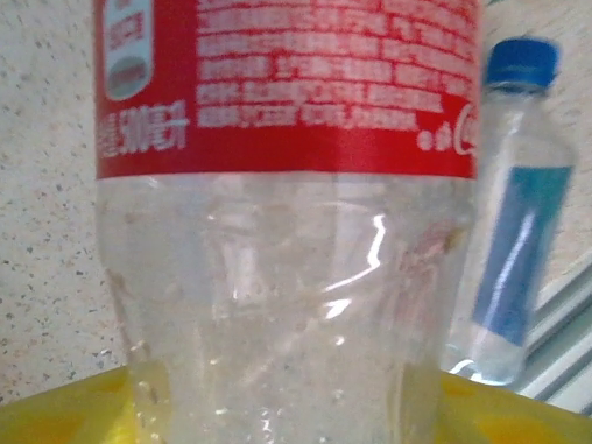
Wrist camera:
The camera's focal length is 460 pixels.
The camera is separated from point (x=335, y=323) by 2.6 in.
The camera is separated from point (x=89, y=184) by 8.7 in.
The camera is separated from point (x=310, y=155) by 2.4 in.
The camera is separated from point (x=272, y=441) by 2.5 in.
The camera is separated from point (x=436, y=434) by 2.8 in.
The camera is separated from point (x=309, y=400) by 2.6 in.
